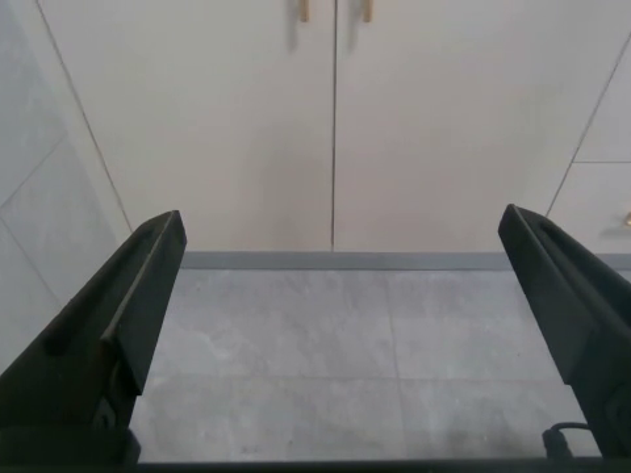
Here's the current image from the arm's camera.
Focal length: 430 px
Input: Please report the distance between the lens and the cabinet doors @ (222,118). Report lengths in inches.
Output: 28 inches.
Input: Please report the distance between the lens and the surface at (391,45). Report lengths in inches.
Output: 24 inches.
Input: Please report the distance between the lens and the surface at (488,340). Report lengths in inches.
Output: 35 inches.
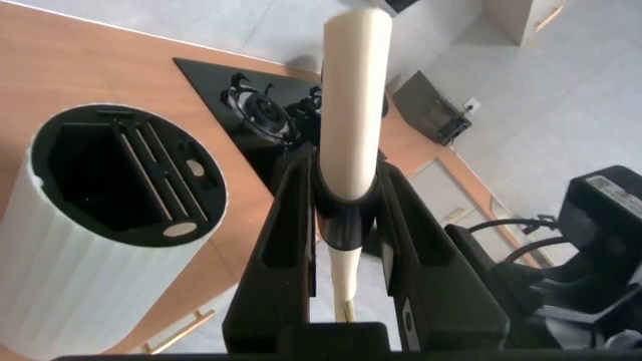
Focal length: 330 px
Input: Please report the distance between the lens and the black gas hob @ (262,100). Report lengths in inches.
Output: 34 inches.
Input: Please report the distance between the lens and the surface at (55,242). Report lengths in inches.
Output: 9 inches.
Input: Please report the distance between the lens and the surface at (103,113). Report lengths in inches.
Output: 10 inches.
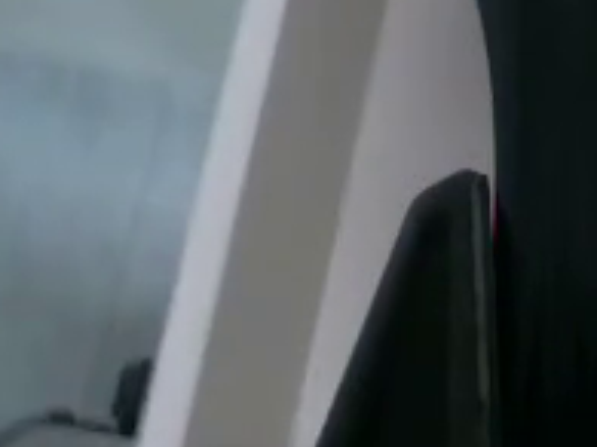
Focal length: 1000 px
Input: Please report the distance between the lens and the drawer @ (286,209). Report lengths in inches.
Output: 18 inches.
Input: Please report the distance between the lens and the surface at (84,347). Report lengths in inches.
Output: 41 inches.
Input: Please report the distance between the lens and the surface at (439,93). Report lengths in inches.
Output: 21 inches.
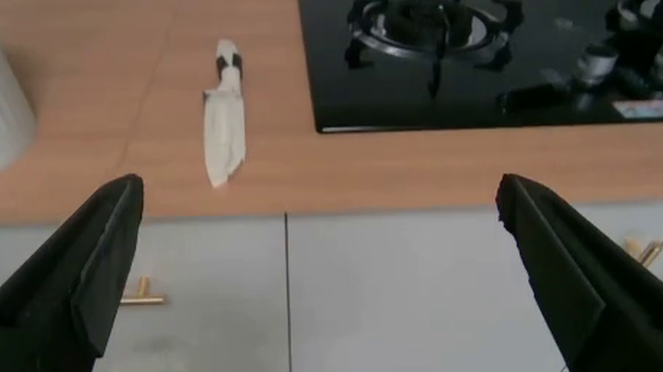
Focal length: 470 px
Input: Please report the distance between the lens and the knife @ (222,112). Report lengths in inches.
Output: 19 inches.
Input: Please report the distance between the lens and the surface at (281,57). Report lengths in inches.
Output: 24 inches.
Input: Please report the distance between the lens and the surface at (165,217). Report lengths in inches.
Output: 18 inches.
